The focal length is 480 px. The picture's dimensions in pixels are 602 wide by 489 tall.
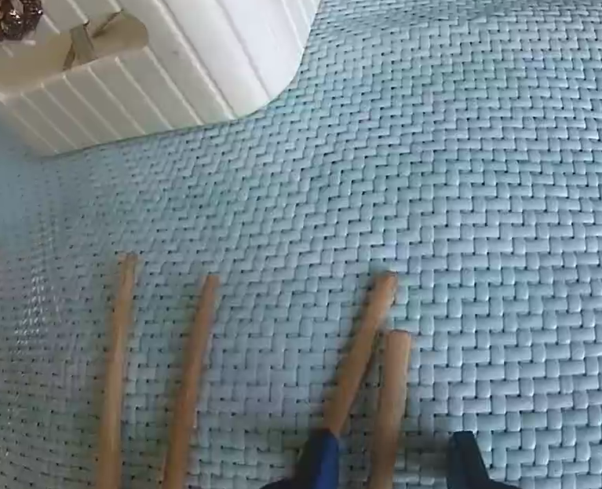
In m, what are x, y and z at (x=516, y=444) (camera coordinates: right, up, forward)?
(0.056, -0.052, 0.110)

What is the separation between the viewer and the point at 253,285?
0.16m

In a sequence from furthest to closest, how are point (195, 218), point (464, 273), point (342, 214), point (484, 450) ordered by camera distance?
point (195, 218), point (342, 214), point (464, 273), point (484, 450)

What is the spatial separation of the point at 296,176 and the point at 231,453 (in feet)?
0.31

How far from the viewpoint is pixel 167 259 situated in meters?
0.17

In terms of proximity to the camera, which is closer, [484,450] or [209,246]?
[484,450]

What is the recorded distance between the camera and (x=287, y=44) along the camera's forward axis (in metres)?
0.18

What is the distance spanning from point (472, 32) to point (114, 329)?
179 mm

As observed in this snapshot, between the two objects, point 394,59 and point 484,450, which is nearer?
point 484,450

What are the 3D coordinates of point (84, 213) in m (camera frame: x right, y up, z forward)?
(-0.097, 0.016, 0.201)

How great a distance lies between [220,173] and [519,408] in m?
0.14

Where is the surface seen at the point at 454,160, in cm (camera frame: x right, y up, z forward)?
(5.0, 2.9, 15.4)

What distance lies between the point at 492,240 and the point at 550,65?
0.08m

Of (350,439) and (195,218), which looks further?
(195,218)

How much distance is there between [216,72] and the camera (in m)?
0.17

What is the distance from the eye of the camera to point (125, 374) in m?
0.16

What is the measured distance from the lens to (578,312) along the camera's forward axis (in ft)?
0.39

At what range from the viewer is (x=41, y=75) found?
6.78 inches

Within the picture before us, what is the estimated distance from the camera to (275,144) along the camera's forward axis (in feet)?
0.60

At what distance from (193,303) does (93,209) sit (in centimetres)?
7.8

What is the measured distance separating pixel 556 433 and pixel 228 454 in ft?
0.31

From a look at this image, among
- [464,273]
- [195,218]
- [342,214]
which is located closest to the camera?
[464,273]

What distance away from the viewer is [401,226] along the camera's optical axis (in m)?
0.15
